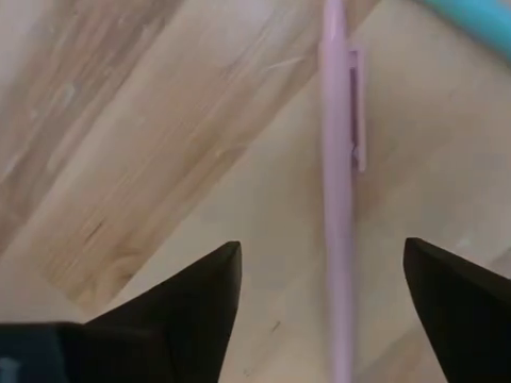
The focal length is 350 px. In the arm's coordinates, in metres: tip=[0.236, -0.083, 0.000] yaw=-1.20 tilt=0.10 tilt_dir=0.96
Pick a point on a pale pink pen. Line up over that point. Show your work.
Pale pink pen: at (336, 159)
Spot straight below the gripper: (319, 241)
Offset right in the picture ~ 0.006 m
Offset up in the picture ~ 0.029 m
Picture right, in the arm's axes = (cos(yaw), sin(yaw)) = (cos(-1.20), sin(-1.20)) = (0.362, -0.932)
Picture up, in the arm's axes = (-sin(yaw), cos(yaw)) = (0.932, 0.362)
Move = offset right * picture right + offset up * picture up = 0.006 * (0.362, -0.932) + 0.029 * (0.932, 0.362) = (0.029, 0.005) m
New position = tip + move = (0.236, -0.083) + (0.029, 0.005) = (0.265, -0.078) m
Length of the move = sqrt(0.029**2 + 0.005**2) = 0.029 m
Lined up to begin with (within 0.02 m)? 0.029 >= 0.02, so no
